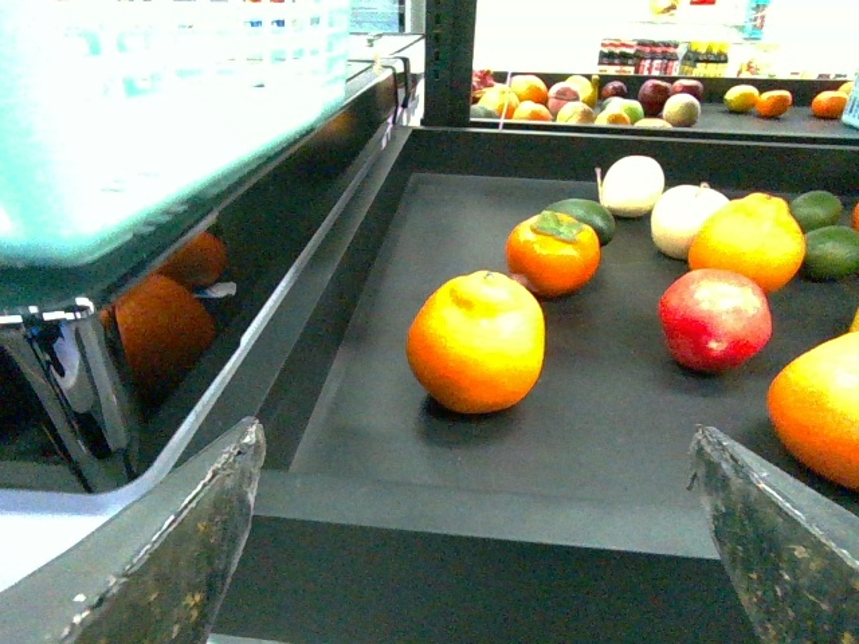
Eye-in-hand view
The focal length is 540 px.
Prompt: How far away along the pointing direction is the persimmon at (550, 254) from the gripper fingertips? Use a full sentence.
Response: The along-axis distance from the fingertips to the persimmon at (550, 254) works out to 38.4 centimeters.

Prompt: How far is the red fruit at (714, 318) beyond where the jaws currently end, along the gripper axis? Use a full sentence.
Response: The fingertips would draw even with the red fruit at (714, 318) after a forward move of 25.6 centimeters.

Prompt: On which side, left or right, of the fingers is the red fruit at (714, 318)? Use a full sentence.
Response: The red fruit at (714, 318) is positioned to the gripper's right.

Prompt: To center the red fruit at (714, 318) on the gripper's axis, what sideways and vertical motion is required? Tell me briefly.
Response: Move 19.7 centimeters right and 11.6 centimeters down.

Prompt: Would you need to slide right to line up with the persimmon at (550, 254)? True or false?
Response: true

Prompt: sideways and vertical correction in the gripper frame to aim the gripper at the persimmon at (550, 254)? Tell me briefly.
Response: Shift 10.5 centimeters right and 11.9 centimeters down.

